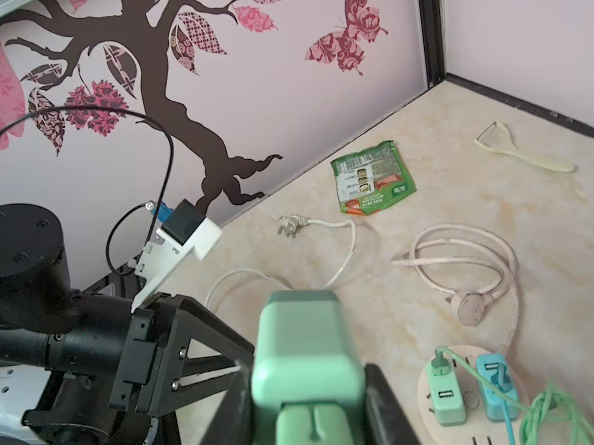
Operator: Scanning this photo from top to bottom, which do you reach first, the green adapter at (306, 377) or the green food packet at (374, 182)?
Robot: The green food packet
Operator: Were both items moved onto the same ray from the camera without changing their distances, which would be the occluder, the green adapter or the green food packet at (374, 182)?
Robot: The green adapter
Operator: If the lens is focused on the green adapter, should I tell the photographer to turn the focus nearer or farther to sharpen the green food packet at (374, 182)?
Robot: Farther
